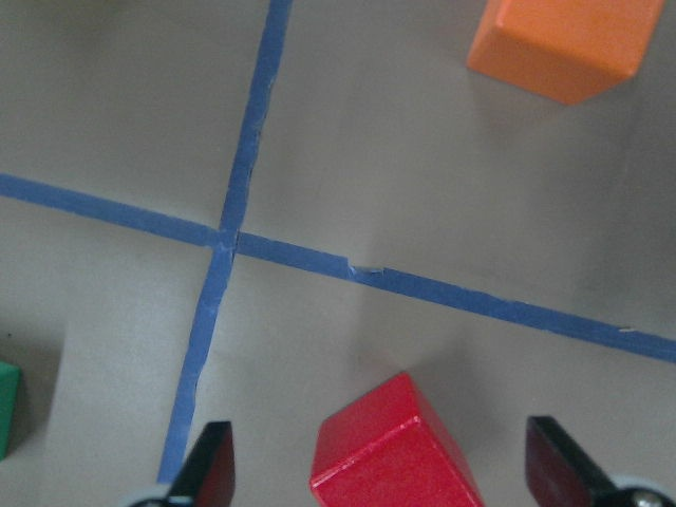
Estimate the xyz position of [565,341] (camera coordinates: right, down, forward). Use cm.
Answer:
(9.9, 3.9, 21.7)

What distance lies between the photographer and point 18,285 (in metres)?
0.223

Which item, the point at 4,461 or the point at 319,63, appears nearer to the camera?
the point at 319,63

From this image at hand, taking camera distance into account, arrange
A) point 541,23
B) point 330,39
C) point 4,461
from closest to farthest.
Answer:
1. point 541,23
2. point 330,39
3. point 4,461

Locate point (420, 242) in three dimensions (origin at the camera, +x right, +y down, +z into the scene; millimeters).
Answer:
(35, -5, 215)

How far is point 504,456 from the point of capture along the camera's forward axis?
22.3cm

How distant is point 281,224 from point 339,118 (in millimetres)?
52

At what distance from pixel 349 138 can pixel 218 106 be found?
0.192ft

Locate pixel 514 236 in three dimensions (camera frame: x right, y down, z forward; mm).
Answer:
(76, -8, 213)

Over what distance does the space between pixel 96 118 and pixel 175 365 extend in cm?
11.5

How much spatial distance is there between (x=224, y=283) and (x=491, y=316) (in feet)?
0.392

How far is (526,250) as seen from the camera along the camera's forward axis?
0.214 meters

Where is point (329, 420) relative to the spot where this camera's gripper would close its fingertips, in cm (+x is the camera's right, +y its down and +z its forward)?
(-1.7, 1.7, 6.0)

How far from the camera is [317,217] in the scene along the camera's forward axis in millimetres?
216

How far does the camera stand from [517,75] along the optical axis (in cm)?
19.4

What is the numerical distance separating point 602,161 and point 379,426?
14.5 centimetres

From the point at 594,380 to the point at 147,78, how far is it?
23.7cm

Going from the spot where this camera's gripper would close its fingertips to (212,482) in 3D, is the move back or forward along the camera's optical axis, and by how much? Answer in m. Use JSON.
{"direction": "back", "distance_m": 0.037}

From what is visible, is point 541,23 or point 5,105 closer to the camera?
point 541,23

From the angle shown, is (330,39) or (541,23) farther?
(330,39)

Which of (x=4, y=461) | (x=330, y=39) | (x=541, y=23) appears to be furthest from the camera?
(x=4, y=461)

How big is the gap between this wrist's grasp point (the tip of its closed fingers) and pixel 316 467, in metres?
0.040

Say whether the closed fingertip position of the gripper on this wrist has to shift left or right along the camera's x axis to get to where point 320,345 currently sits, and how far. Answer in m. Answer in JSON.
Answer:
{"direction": "left", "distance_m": 0.021}

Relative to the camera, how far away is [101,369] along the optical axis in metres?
0.225

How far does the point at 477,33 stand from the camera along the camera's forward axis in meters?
0.199

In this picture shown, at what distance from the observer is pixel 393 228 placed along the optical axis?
0.705ft

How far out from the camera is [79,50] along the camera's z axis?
0.698 feet
